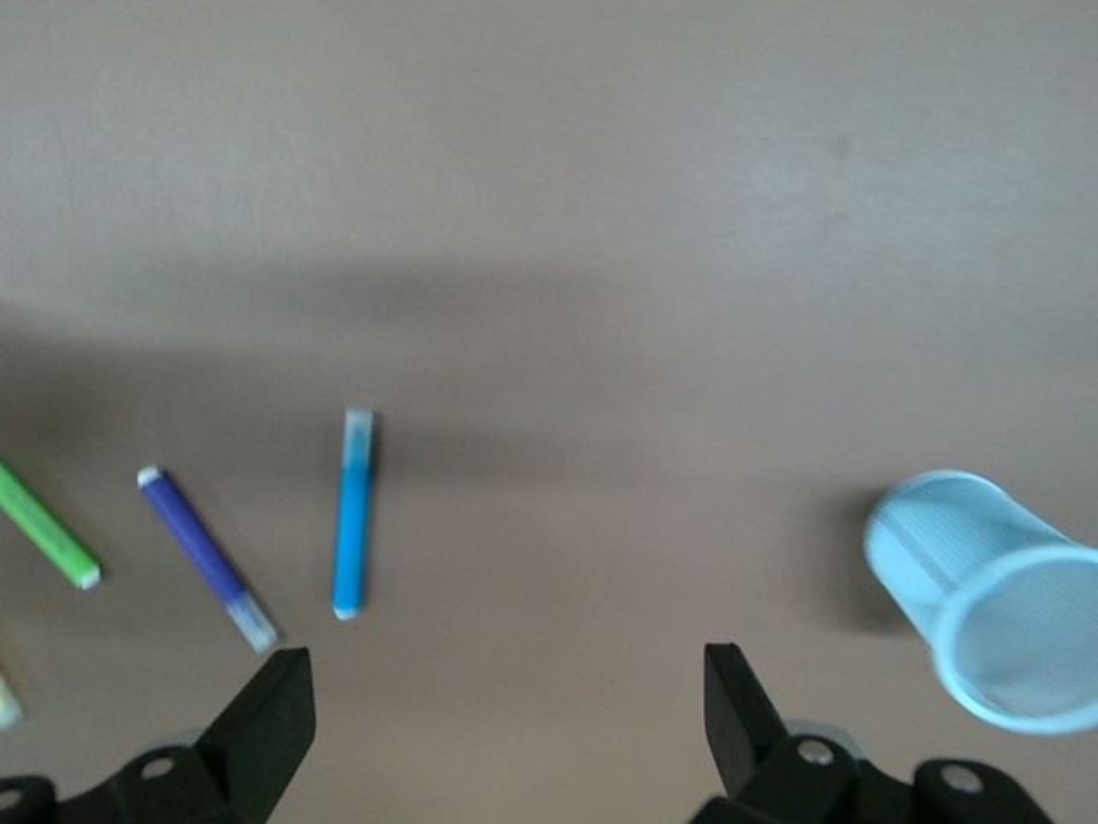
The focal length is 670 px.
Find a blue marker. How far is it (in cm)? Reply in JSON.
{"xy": [354, 514], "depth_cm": 39.6}
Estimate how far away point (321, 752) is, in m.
0.45
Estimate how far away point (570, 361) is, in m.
0.37
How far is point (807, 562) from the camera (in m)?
0.39
